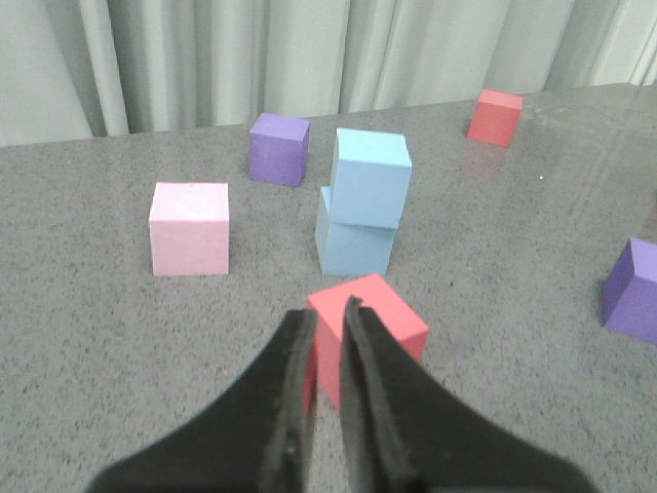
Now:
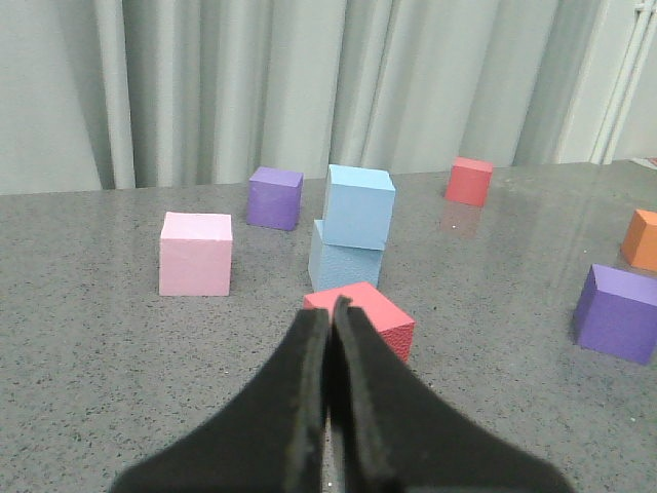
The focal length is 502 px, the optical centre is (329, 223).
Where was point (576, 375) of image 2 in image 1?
[602, 367]
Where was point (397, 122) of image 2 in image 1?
[417, 46]
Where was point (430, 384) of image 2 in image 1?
[444, 382]
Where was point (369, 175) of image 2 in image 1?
[381, 142]
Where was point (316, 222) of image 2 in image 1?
[323, 190]
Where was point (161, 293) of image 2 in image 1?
[155, 273]
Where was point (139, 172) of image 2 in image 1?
[131, 114]
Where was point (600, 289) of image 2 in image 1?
[637, 274]
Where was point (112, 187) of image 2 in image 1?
[102, 133]
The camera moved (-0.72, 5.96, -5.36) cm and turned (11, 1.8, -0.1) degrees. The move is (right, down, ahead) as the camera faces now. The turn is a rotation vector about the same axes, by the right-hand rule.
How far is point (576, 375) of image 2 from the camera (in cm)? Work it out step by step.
Match in image 1: (602, 367)
Lens distortion: small
Without the rotation = (602, 367) rotated by (-11, -1.8, 0.1) degrees = (602, 476)
Parallax in y = 476 − 375 = 101 px
Pixels from centre = 476 − 223 = 253 px
Depth = (focal length × move down − pixels from centre × move ahead) / parallax = (502 × 5.96 − 253 × (-5.36)) / 101 = (2991.92 − (-1356.08)) / 101 = 4348 / 101 = 43.0 cm
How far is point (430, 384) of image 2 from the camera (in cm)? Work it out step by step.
Match in image 1: (444, 382)
Lens distortion: small
Without the rotation = (444, 382) rotated by (-11, -1.8, 0.1) degrees = (436, 495)
Parallax in y = 495 − 384 = 111 px
Pixels from centre = 495 − 223 = 272 px
Depth = (focal length × move down − pixels from centre × move ahead) / parallax = (502 × 5.96 − 272 × (-5.36)) / 111 = (2991.92 − (-1457.92)) / 111 = 4449.84 / 111 = 40.1 cm
